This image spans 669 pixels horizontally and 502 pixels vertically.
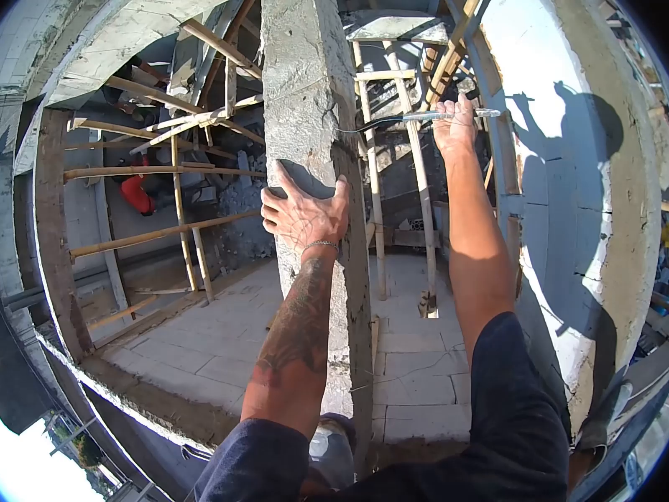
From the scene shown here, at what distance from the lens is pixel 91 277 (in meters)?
1.644

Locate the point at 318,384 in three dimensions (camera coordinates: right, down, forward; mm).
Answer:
(-15, 141, 246)

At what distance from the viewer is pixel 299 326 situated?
0.263 meters

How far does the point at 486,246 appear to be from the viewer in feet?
0.911

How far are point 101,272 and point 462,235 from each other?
2.909m

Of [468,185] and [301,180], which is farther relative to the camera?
[301,180]

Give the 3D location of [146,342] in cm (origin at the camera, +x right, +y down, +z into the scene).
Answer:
(-111.6, 54.4, 116.5)

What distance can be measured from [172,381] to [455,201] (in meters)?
1.258

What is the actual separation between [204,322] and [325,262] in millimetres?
1501

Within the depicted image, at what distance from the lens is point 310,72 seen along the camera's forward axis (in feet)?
1.104

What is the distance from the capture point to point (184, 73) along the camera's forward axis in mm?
1198

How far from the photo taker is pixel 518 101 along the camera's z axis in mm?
733

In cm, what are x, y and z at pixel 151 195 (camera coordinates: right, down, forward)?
(-203.5, -65.0, 230.5)

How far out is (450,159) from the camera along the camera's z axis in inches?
13.88

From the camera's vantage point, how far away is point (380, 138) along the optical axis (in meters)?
2.701

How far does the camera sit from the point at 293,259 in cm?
40.4

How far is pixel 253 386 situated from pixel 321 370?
7.7 centimetres

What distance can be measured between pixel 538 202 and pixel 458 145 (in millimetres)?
779

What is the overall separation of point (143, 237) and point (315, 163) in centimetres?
187.1
